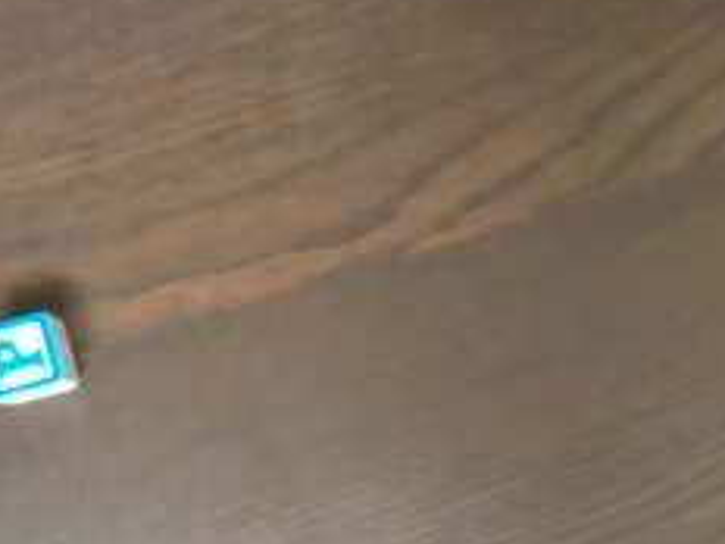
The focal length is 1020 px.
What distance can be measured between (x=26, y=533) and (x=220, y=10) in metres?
0.243

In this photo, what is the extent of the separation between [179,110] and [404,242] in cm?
11.5

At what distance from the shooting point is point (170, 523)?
1.415ft

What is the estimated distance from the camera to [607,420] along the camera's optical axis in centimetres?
44.7

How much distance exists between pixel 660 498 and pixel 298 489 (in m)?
0.162

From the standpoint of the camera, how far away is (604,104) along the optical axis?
0.472 m

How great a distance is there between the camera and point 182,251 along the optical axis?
451mm

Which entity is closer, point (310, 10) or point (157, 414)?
point (157, 414)

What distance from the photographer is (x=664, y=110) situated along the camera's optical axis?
1.554ft

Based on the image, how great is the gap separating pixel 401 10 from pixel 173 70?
4.19 inches

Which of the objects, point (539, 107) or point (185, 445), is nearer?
point (185, 445)

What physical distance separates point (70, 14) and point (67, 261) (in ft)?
0.362

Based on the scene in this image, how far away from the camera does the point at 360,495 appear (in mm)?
437

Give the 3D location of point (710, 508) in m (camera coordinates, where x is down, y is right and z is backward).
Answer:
(0.107, 0.158, -0.443)

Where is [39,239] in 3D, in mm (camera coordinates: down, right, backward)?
(-13, -138, -449)

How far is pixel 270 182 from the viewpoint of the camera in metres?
0.459

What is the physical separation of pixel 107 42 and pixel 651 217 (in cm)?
25.6

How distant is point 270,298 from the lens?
45.0 cm

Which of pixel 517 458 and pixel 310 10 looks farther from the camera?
pixel 310 10

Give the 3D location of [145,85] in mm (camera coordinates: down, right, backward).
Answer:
(-81, -95, -463)

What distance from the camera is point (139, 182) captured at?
456mm
